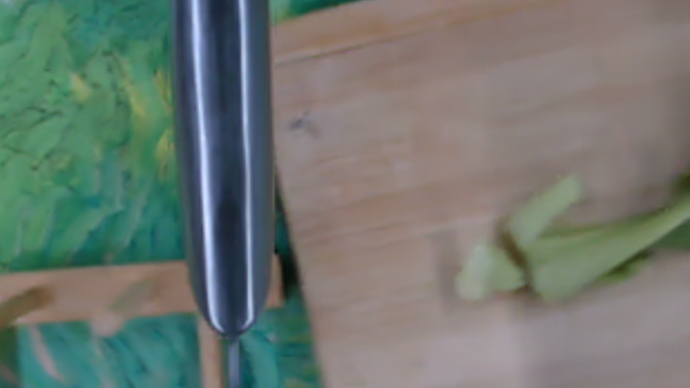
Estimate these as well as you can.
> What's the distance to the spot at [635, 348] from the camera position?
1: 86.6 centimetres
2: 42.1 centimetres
2
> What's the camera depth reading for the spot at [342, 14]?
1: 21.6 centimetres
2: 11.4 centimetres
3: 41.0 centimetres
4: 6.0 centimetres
3
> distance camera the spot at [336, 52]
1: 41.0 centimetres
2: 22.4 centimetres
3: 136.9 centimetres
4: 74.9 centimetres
1
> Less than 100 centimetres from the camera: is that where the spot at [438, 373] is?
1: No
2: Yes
2
